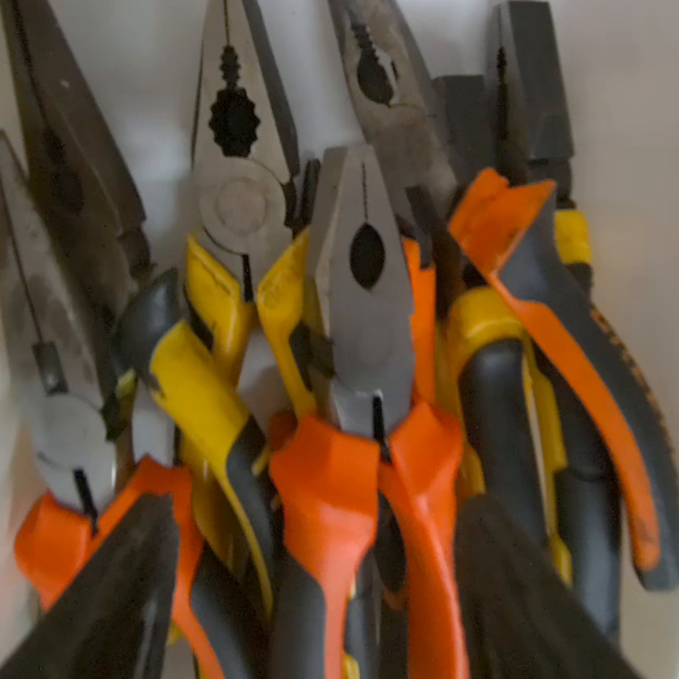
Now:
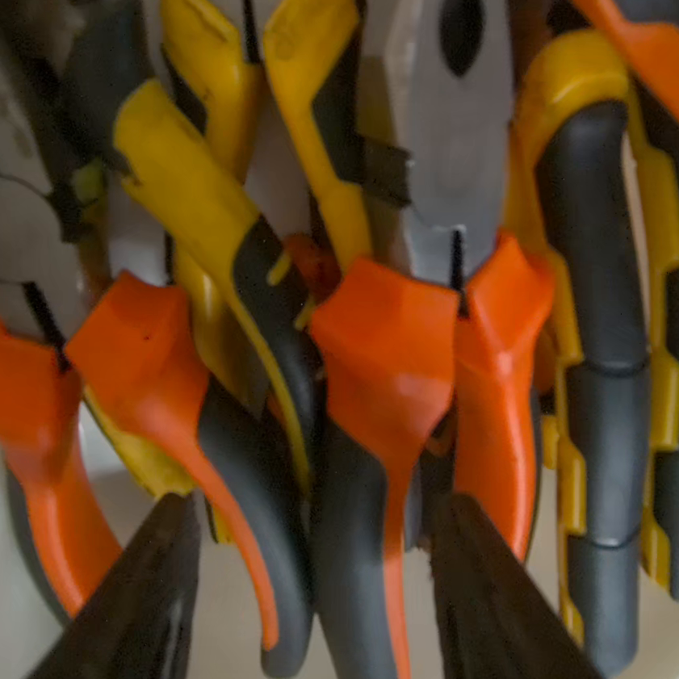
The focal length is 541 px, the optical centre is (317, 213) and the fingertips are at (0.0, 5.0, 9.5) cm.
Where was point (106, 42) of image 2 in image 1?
[151, 301]
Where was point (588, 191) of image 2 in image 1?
[497, 401]
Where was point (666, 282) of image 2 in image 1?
[554, 479]
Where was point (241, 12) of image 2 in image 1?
[241, 272]
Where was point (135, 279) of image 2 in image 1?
[153, 461]
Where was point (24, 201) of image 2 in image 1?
[83, 412]
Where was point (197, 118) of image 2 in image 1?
[207, 341]
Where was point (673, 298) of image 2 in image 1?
[560, 492]
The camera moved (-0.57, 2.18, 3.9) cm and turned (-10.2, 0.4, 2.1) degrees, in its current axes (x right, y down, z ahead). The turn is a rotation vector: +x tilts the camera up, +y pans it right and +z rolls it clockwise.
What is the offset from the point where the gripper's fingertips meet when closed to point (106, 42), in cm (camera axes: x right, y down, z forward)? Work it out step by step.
In image 1: (151, 301)
Lens distortion: small, but non-square pixels can throw off triangulation
Depth ≈ 8.1 cm
Right of the camera ≈ -3.2 cm
Down from the camera ≈ -2.4 cm
Offset = (right, down, depth) − fingertips = (-3.2, -2.4, 8.1) − (0.0, 5.0, 9.5) = (-3.2, -7.4, -1.4) cm
If I closed now, would that point be between the fingertips? no
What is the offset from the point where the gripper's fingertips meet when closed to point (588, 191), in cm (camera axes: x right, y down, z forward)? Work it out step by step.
In image 1: (497, 401)
Lens distortion: small, but non-square pixels can throw off triangulation
Depth ≈ 9.8 cm
Right of the camera = (x − centre x) × depth / focal length = (588 − 317) × 9.8 / 541 = 4.9 cm
Down from the camera = (y − centre y) × depth / focal length = (191 − 213) × 9.8 / 541 = -0.4 cm
Offset = (right, down, depth) − fingertips = (4.9, -0.4, 9.8) − (0.0, 5.0, 9.5) = (4.9, -5.4, 0.3) cm
If I closed now, would that point be between the fingertips? no
